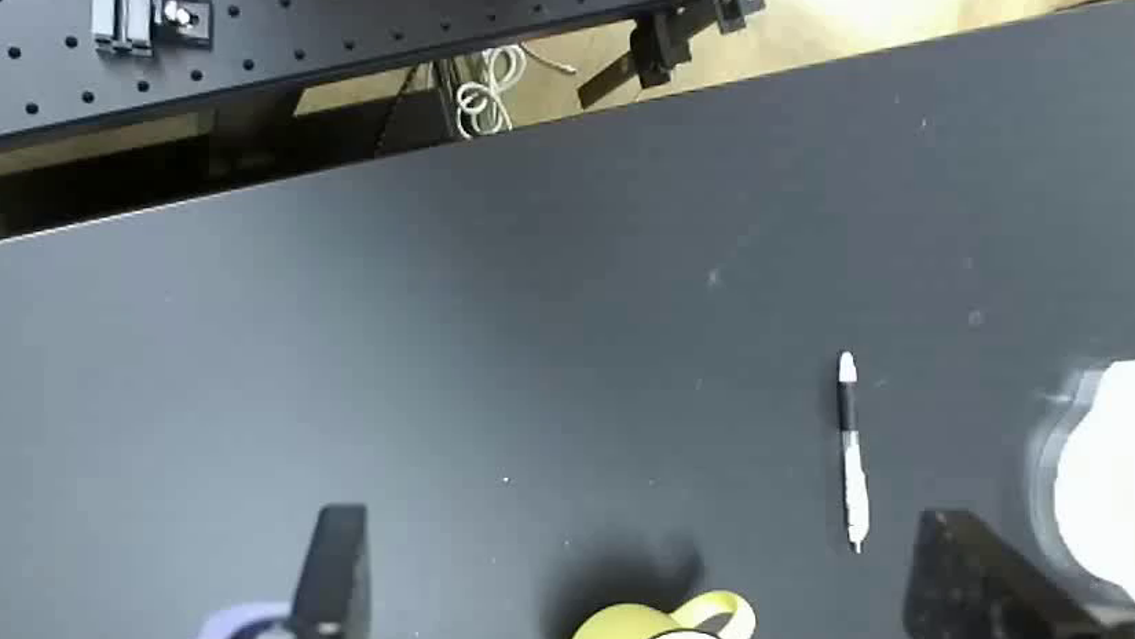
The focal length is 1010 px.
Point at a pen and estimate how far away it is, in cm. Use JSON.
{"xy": [857, 510], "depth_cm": 70.3}
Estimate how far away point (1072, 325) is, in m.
0.748
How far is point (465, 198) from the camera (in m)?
0.622
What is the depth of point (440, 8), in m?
0.609
